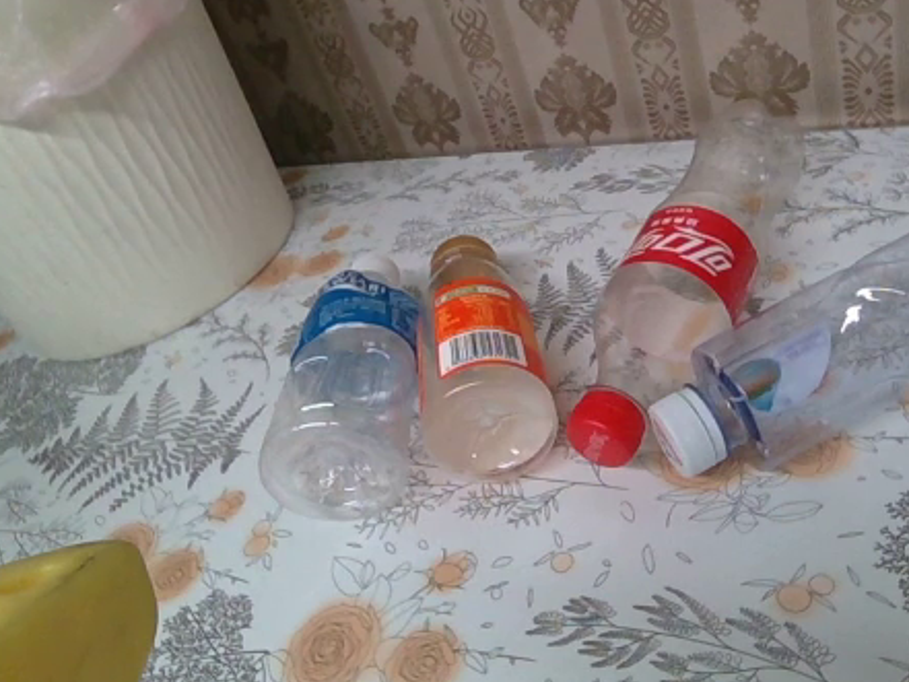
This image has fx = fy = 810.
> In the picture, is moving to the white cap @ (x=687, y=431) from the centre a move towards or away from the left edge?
away from
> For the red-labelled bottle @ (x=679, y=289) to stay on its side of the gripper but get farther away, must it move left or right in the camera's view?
right
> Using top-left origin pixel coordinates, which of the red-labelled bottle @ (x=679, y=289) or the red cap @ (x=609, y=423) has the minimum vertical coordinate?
the red-labelled bottle
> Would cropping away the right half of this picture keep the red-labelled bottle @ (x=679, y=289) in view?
no
